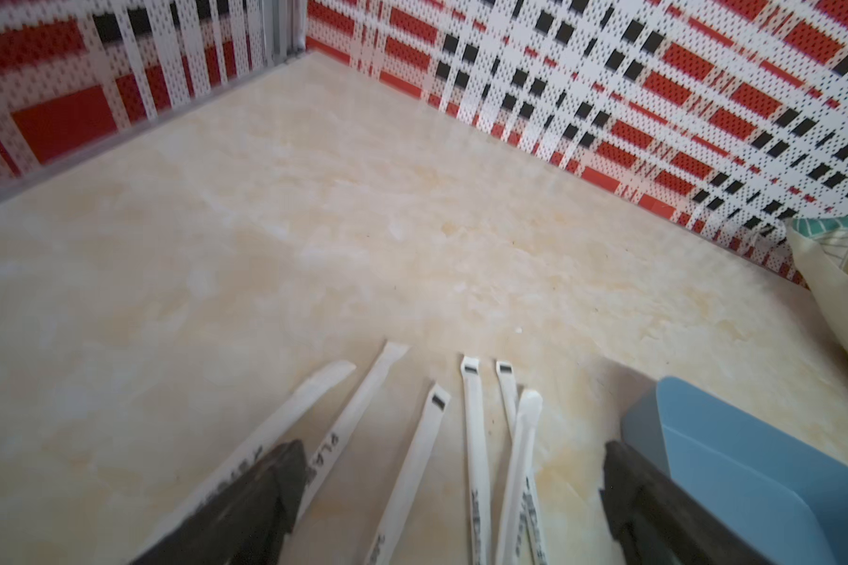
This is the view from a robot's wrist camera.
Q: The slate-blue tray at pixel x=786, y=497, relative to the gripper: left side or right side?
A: right
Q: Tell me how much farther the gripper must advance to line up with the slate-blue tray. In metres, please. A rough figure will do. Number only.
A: 0.08
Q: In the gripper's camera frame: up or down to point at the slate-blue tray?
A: down
